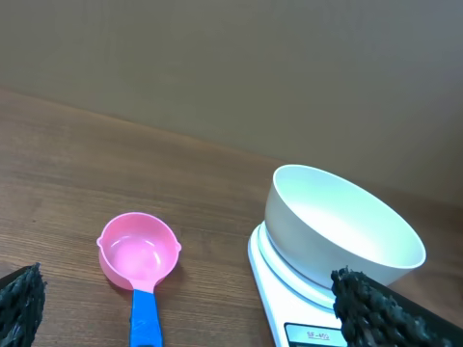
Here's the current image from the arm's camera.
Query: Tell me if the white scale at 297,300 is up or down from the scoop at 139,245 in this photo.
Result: Down.
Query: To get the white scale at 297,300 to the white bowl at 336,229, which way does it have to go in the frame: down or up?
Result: Up.
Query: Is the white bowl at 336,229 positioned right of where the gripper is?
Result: Yes.
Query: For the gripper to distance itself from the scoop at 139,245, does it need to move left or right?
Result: Right.
